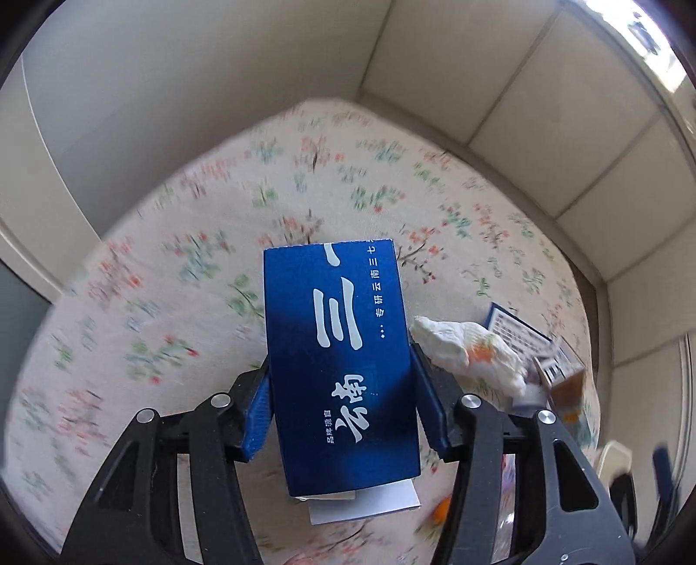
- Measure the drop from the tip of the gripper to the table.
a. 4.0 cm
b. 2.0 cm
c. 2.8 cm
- a.
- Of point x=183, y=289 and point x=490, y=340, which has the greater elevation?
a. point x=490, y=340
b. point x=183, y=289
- a.
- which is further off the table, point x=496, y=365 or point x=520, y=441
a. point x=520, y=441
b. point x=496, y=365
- a.
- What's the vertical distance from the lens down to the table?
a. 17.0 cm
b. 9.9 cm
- a.
